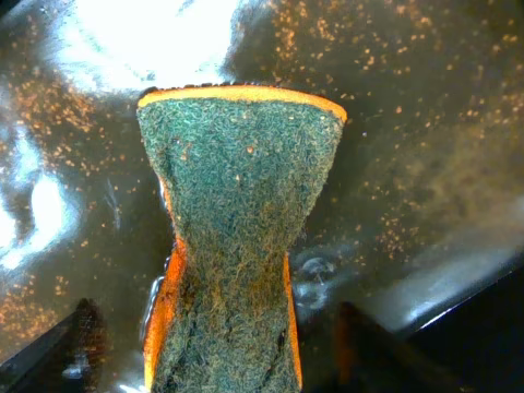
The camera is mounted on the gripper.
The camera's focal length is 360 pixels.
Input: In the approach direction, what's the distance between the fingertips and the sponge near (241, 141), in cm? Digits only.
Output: 1.2
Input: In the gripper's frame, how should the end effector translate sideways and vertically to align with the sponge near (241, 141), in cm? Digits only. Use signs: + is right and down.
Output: 0.6, -4.7
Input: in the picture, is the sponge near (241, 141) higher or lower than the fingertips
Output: higher
